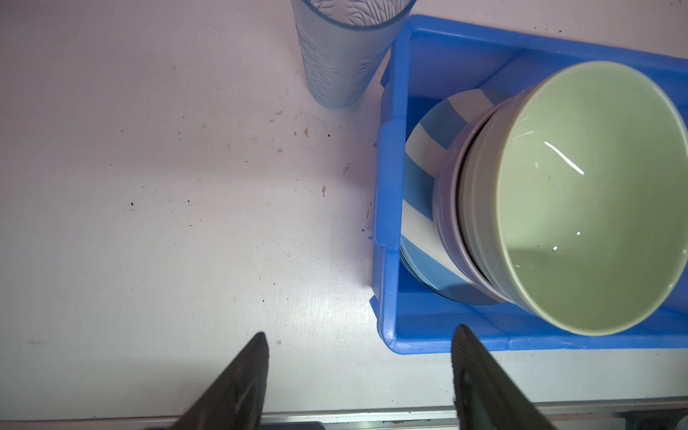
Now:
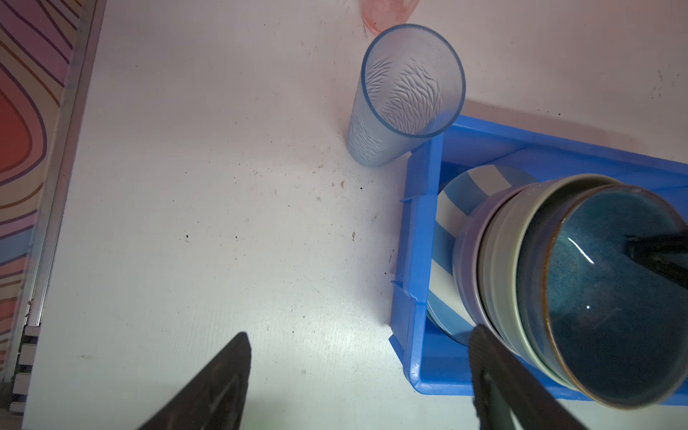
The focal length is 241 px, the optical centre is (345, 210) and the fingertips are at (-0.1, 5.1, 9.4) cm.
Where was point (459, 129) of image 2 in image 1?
[430, 35]
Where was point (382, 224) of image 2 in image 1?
[356, 175]
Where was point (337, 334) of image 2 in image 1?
[313, 300]
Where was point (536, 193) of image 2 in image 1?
[520, 99]
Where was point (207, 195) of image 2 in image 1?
[149, 155]
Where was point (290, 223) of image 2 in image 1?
[249, 181]
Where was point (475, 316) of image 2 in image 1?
[460, 264]
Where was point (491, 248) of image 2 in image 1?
[471, 177]
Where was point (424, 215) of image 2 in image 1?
[391, 145]
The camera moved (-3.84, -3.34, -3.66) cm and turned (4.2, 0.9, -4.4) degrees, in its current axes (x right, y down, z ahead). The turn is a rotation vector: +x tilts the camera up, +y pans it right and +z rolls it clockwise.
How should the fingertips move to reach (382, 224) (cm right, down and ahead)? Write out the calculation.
Match in image 1: (356, 175)
Lens distortion: small, but non-square pixels can throw off triangulation
Depth ≈ 31.7 cm
Right of the camera ≈ 4.8 cm
Down from the camera ≈ 1.7 cm
Offset = (right, down, depth) - fingertips = (4.8, 1.7, 31.7) - (-0.1, 5.1, 9.4) = (4.9, -3.4, 22.3) cm
Would the fingertips close on that exact spot? no
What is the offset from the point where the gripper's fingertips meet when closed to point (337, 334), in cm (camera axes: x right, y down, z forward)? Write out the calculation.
Match in image 1: (313, 300)
Lens distortion: small
With the camera's turn undone = (313, 300) rotated by (-4.2, -0.9, 4.4) degrees = (300, 318)
Disparity in x = 300 - 337 = -37 px
Pixels from centre = 300 - 345 = -45 px
Depth = (focal length × move right - pixels from centre × move ahead) / disparity = (241 × (-3.84) - (-45) × (-3.66)) / (-37) = (-925.44 - 164.7) / (-37) = -1090.14 / (-37) = 29.5 cm
Right of the camera ≈ -1.0 cm
Down from the camera ≈ 14.1 cm
Offset = (right, down, depth) - fingertips = (-1.0, 14.1, 29.5) - (-0.1, 5.1, 9.4) = (-0.9, 9.0, 20.1) cm
Would the fingertips close on that exact spot? no
